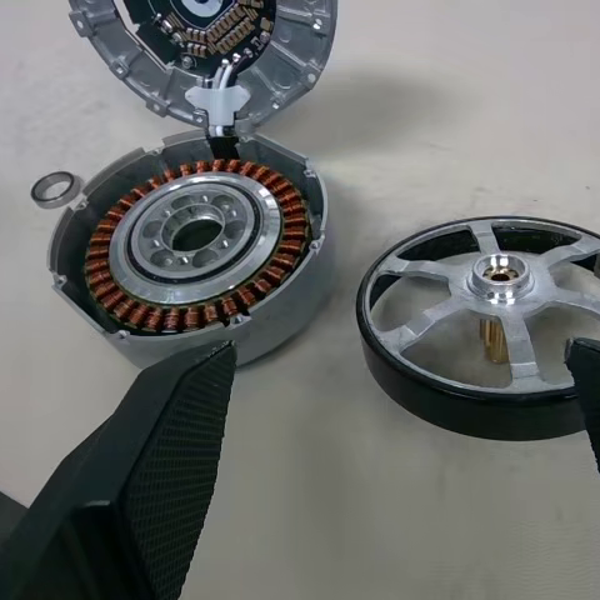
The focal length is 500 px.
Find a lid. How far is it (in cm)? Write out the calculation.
Pixel: (218, 65)
Opposite edges: (110, 67), (323, 67)
Span in the image = 323 - 110 = 213 px
Actual span ≈ 7.7 cm
Depth = focal length · actual span / span in the image = 500 · 7.7 / 213 = 18.1 cm
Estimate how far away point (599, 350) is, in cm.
9.1
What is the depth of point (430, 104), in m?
0.226
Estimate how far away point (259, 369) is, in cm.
16.3
